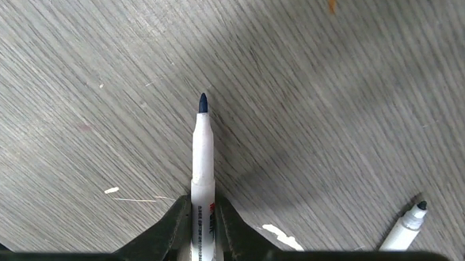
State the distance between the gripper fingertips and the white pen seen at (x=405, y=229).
9.1cm.
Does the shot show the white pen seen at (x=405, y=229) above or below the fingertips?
Below.
